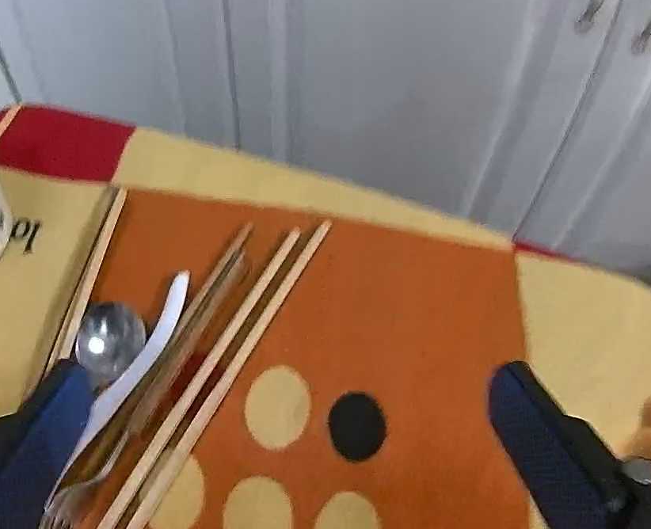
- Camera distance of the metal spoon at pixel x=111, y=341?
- approx. 8.7 inches
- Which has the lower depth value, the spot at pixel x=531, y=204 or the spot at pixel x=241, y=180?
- the spot at pixel x=241, y=180
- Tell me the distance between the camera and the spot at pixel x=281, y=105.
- approx. 25.0 inches
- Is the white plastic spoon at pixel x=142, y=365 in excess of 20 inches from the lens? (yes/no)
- no
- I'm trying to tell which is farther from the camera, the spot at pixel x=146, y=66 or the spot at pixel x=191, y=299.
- the spot at pixel x=146, y=66
